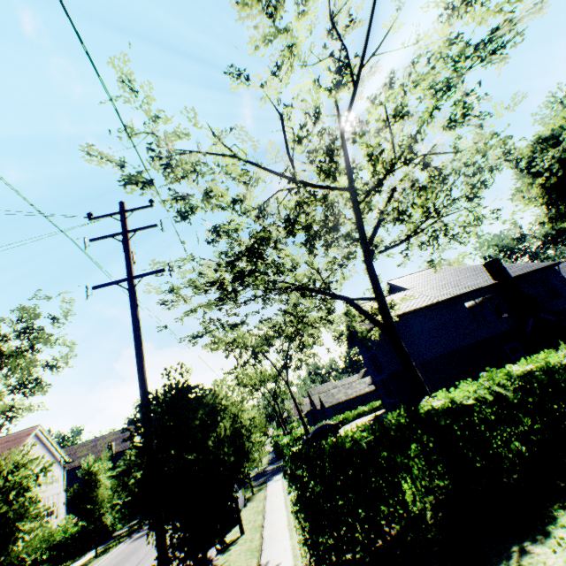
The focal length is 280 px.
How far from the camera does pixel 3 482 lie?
1410 cm

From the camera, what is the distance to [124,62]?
7.56m

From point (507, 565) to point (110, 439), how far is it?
68.8 m

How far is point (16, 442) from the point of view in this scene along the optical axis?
1249 inches

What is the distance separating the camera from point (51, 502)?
111 feet

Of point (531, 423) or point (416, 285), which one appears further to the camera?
point (416, 285)

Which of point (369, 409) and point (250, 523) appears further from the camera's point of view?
point (369, 409)

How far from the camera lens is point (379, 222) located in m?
11.2

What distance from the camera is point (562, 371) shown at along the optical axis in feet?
29.5

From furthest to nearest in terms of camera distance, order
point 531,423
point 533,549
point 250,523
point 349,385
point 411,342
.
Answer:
point 349,385
point 411,342
point 250,523
point 531,423
point 533,549

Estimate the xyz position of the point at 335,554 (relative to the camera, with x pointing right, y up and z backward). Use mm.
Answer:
(1327, -6858, -7137)

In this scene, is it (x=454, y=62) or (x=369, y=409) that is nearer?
(x=454, y=62)

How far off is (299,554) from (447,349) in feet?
50.5

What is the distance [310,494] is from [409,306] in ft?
54.1

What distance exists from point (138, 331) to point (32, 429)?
4001 cm

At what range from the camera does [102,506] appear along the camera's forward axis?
797 inches

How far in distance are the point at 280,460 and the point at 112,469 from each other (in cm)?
3769

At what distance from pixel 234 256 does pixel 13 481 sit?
640 inches

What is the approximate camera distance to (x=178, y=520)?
8.20m

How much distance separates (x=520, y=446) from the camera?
9.01 meters

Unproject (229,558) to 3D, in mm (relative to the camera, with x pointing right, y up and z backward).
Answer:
(-2128, -10959, -11258)

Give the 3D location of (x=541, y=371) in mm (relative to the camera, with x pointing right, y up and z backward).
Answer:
(8548, -2937, -9352)

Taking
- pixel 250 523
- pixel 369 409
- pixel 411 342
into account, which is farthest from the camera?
pixel 369 409
